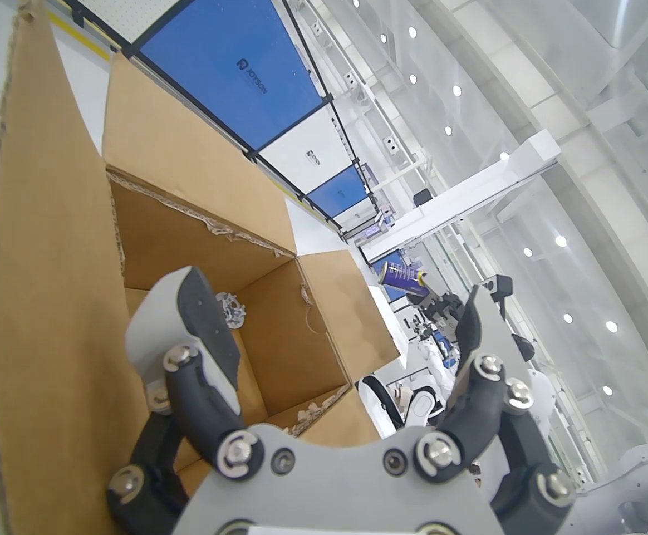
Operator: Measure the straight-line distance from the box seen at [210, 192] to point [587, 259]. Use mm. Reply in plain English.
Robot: The segment joining the box seen at [210, 192] and point [587, 259] has a length of 6500 millimeters.
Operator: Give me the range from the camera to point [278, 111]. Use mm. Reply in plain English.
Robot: Along the camera's viewing axis, point [278, 111] is 2851 millimeters out.
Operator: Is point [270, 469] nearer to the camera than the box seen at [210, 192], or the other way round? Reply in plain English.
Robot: Checking the box seen at [210, 192] against point [270, 469], the one with less depth is point [270, 469].
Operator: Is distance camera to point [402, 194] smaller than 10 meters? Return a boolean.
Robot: true
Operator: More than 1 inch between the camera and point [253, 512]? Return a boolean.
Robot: true
